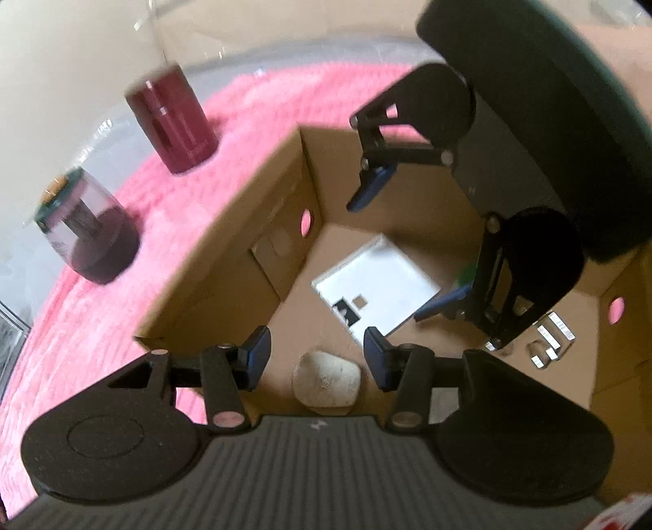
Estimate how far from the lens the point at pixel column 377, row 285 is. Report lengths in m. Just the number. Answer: 0.277
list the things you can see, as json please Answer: ["cardboard box", "pink cloth", "maroon cylinder", "clear container with a dark base", "flat white square", "pale rounded piece", "shiny metal-looking piece", "black grippers with blue tips"]
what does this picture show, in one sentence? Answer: two black grippers with blue tips are reaching over an open cardboard box holding a few small items, on a pink cloth with two containers nearby.
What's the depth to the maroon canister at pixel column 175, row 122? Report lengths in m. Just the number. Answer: 0.428
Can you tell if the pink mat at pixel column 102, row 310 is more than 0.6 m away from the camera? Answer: No.
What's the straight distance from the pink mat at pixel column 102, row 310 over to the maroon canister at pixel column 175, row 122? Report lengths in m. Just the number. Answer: 0.316
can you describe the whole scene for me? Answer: an open cardboard box sits on a pink cloth, with a flat white square, a pale rounded piece and a small shiny metal-looking piece inside it. a maroon cylinder and a clear container with a dark base stand on the cloth to the left. black gripper fingers with dark blue tips reach in from the bottom, and another black gripper comes in from the upper right.
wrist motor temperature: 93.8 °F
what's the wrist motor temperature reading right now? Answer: the wrist motor is reading 93.8 °F.
